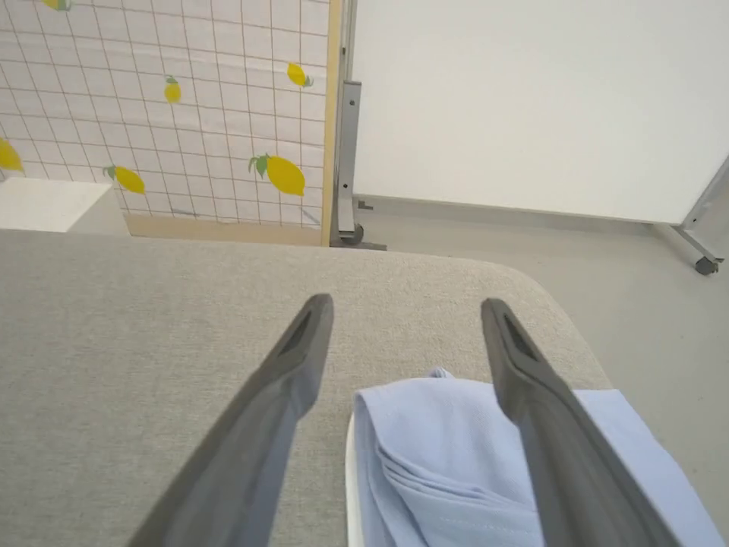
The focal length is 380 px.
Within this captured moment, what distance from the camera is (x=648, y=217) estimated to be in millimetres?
1134

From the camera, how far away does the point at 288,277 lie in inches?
14.34

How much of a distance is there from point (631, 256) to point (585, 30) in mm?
668

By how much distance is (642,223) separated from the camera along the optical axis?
125.2 cm

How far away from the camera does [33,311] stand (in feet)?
0.97

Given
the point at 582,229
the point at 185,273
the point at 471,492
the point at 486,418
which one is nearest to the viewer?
the point at 471,492

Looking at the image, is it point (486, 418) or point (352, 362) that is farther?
point (352, 362)

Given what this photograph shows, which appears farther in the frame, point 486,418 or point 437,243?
point 437,243

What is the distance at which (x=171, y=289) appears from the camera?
33.2cm

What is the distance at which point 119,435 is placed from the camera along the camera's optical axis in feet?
0.76

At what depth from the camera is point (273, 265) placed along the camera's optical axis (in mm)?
377

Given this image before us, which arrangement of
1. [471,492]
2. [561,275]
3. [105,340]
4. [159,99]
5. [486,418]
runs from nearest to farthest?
[471,492], [486,418], [105,340], [159,99], [561,275]

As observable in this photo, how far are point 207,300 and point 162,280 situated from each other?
4.9 centimetres

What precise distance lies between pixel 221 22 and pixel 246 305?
57.5 cm

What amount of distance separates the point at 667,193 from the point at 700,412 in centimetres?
69.9

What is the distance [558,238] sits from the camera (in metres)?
1.14

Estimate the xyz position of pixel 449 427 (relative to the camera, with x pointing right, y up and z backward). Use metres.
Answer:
(0.051, -0.091, -0.220)

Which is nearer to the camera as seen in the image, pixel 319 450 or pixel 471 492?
pixel 471 492

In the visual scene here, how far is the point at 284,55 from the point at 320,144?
0.17m

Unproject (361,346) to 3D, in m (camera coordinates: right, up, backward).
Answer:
(-0.001, -0.059, -0.305)

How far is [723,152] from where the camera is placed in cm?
98.6

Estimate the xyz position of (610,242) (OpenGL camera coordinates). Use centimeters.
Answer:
(79.8, 9.9, -115.2)

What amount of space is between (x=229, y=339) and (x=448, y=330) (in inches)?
7.12
